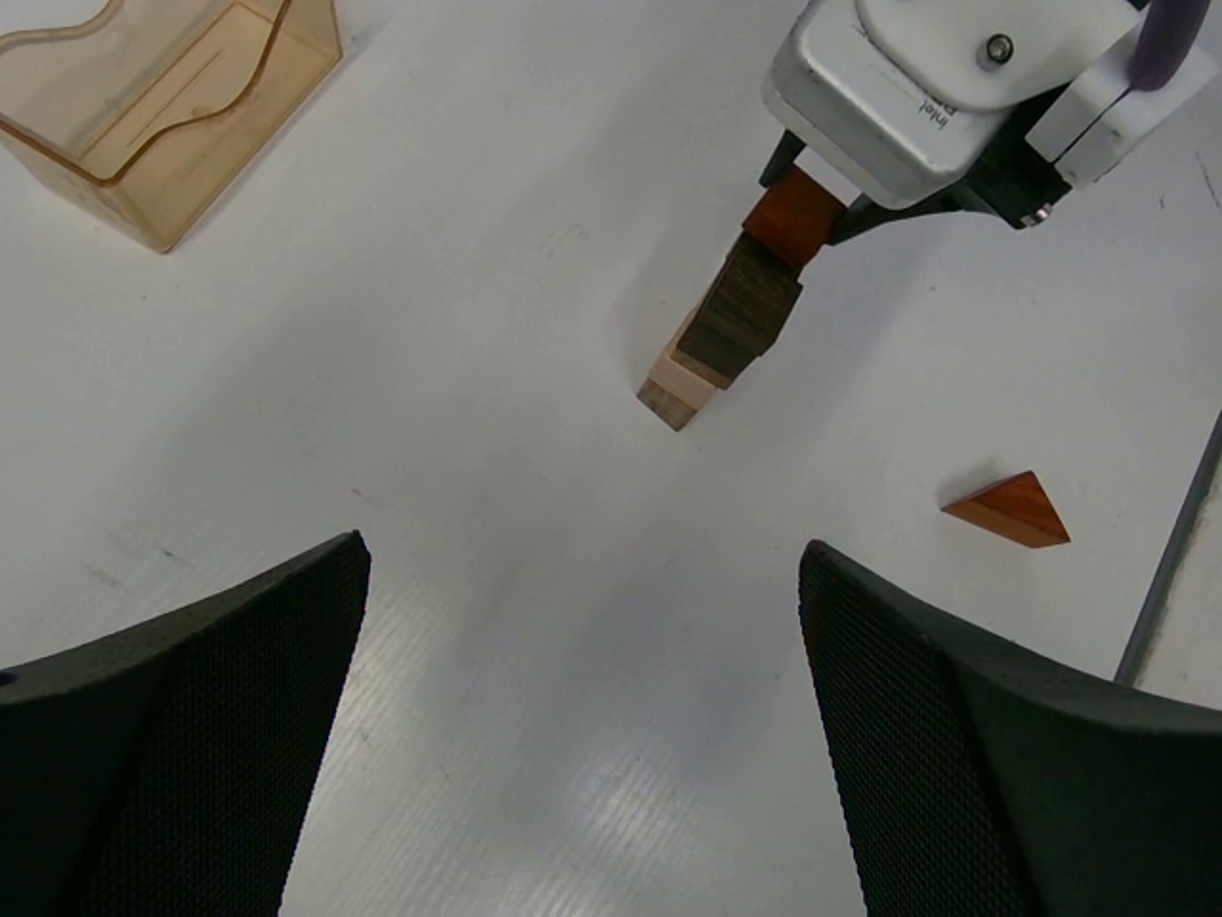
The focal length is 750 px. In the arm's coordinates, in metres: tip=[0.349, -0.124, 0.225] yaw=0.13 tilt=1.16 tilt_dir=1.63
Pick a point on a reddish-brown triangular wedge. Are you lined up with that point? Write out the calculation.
Reddish-brown triangular wedge: pixel (1011, 509)
Going straight down, the gripper lands at: (529, 619)
Gap right in the image ≈ 0.247 m
Gap up in the image ≈ 0.060 m
Image right, in the arm's axes = (cos(yaw), sin(yaw)) = (cos(0.13), sin(0.13)) = (0.992, 0.130)
Image up, in the arm's axes = (-sin(yaw), cos(yaw)) = (-0.130, 0.992)
Move = gap right × image right + gap up × image up = 0.247 × (0.992, 0.130) + 0.060 × (-0.130, 0.992) = (0.237, 0.092) m
New position = tip + move = (0.349, -0.124) + (0.237, 0.092) = (0.586, -0.032) m
Length of the move = √(0.237² + 0.092²) = 0.254 m
Lined up (within 0.02 m)? 0.254 ≥ 0.02, so no
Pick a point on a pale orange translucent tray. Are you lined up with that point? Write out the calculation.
Pale orange translucent tray: pixel (163, 106)
Going straight down, the gripper lands at: (529, 619)
Gap right in the image ≈ -0.201 m
Gap up in the image ≈ 0.258 m
Image right, in the arm's axes = (cos(yaw), sin(yaw)) = (cos(0.13), sin(0.13)) = (0.992, 0.130)
Image up, in the arm's axes = (-sin(yaw), cos(yaw)) = (-0.130, 0.992)
Move = gap right × image right + gap up × image up = -0.201 × (0.992, 0.130) + 0.258 × (-0.130, 0.992) = (-0.233, 0.230) m
New position = tip + move = (0.349, -0.124) + (-0.233, 0.230) = (0.116, 0.106) m
Length of the move = √((-0.233)² + 0.230²) = 0.327 m
Lined up (within 0.02 m)? 0.327 ≥ 0.02, so no
